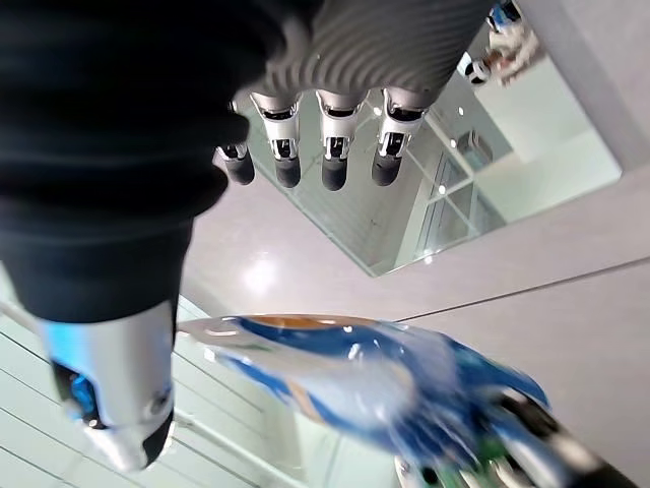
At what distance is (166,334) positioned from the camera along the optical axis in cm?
7.9

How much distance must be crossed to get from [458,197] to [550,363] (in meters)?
0.542

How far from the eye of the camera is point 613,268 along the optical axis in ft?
2.092

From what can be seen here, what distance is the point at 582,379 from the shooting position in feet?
2.685

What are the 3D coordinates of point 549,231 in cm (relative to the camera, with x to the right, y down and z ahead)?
(47.9, -5.4, 63.7)

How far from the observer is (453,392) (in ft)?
0.435

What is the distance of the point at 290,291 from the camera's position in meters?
0.932

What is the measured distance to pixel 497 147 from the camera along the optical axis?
0.578 meters

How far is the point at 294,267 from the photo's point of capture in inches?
34.29

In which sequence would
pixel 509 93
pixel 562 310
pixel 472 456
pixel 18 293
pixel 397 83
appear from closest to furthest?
pixel 18 293 < pixel 397 83 < pixel 472 456 < pixel 509 93 < pixel 562 310

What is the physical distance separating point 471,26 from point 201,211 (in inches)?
2.86

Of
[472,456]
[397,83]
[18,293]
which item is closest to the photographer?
[18,293]

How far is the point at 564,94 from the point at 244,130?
0.635 meters

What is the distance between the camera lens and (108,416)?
0.270 ft

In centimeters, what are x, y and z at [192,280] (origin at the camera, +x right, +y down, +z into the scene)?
(-38.8, 7.2, 106.5)

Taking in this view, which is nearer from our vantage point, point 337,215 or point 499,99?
point 499,99

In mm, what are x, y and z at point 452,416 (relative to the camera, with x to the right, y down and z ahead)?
(58, 64, 130)

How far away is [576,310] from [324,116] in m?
0.827

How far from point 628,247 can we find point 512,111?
0.359 meters

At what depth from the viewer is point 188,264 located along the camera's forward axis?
1.017 meters

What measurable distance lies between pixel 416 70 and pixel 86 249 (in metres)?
0.084

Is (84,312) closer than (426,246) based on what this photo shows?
Yes
